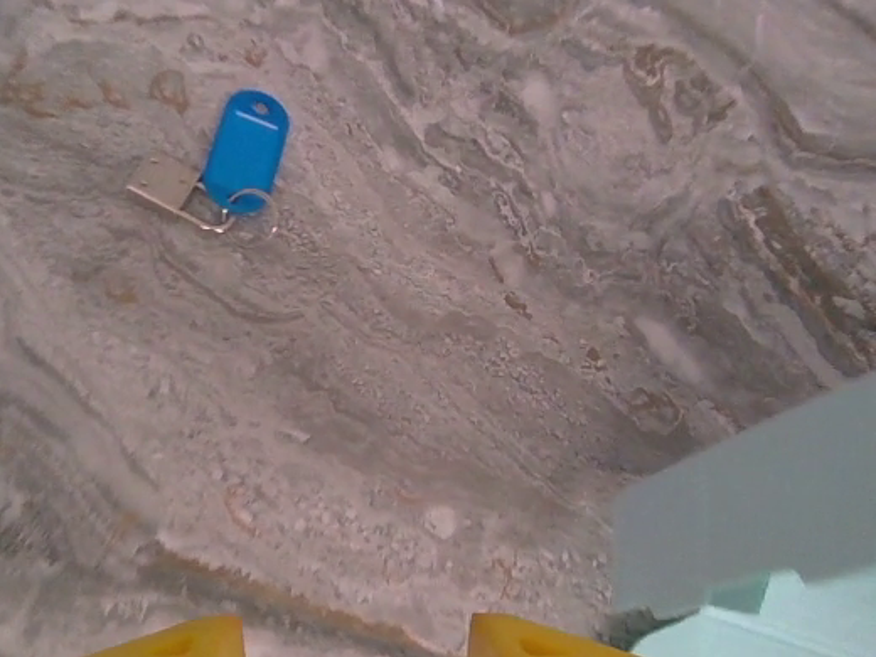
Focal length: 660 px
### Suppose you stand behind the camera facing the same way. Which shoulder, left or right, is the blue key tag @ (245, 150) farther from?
right

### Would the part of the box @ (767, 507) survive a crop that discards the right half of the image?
no

